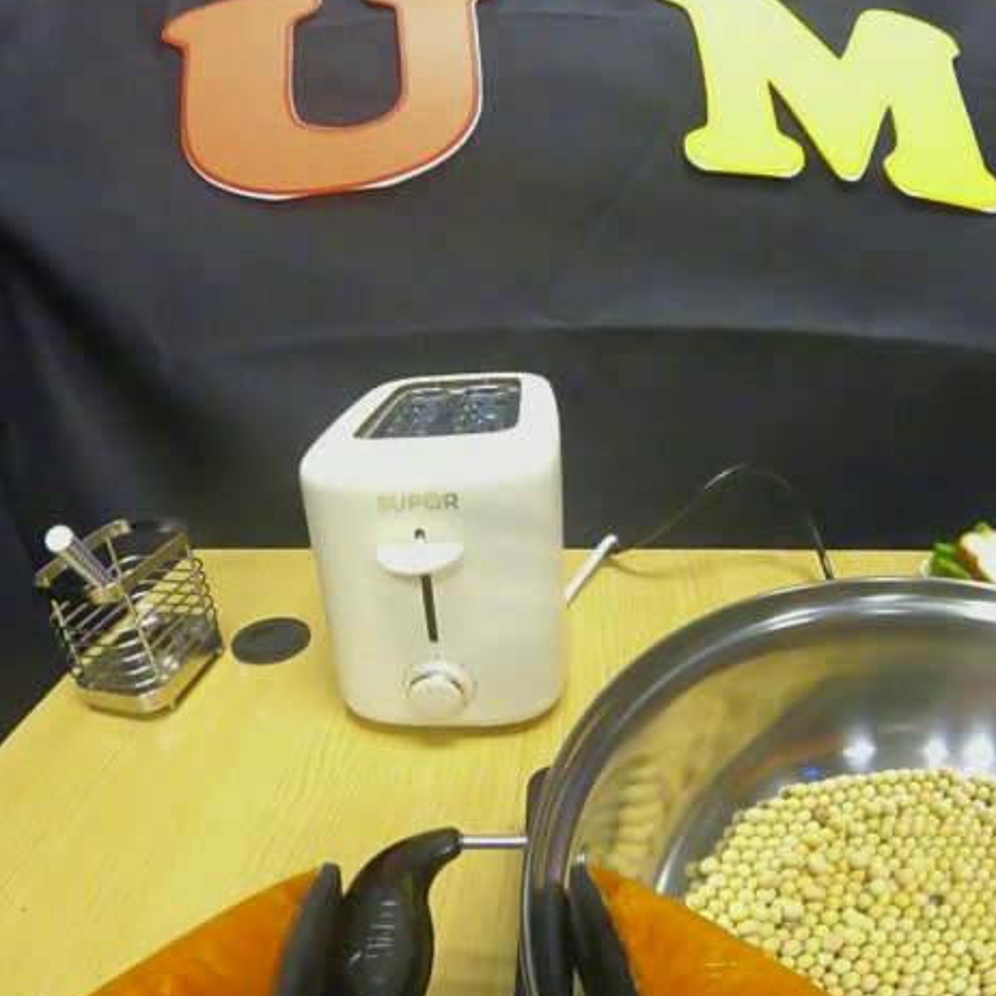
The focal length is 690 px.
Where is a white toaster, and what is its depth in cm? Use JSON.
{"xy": [427, 477], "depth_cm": 28.5}
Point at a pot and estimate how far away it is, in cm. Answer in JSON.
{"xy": [869, 671], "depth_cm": 22.6}
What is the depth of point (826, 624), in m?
0.22
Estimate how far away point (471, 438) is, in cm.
31.3
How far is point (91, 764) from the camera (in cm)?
32.5
